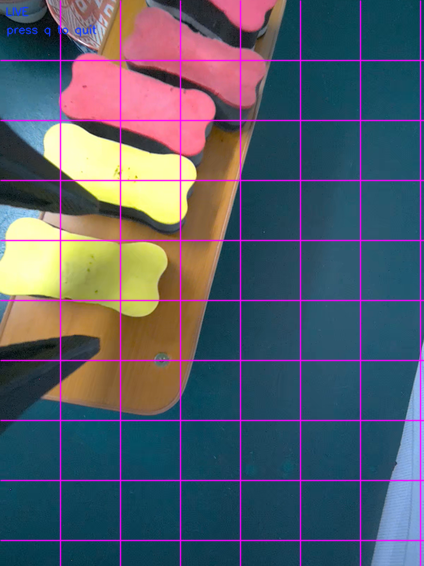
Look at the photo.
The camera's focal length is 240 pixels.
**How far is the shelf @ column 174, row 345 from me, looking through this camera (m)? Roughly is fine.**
roughly 0.14 meters

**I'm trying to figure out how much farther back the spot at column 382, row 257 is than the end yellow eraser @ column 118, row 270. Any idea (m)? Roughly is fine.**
roughly 0.22 meters

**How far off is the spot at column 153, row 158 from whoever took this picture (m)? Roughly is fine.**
roughly 0.12 meters

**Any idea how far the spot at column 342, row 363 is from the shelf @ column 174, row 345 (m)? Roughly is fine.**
roughly 0.26 meters

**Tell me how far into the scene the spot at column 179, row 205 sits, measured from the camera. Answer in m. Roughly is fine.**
roughly 0.12 meters

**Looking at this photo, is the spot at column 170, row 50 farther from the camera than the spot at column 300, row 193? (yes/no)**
no

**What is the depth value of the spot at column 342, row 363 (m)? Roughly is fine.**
roughly 0.32 meters

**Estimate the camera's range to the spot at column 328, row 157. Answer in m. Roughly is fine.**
roughly 0.32 meters

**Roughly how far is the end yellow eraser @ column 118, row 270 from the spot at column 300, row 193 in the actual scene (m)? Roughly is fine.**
roughly 0.28 meters

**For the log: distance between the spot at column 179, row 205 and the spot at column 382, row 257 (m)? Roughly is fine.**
roughly 0.32 meters

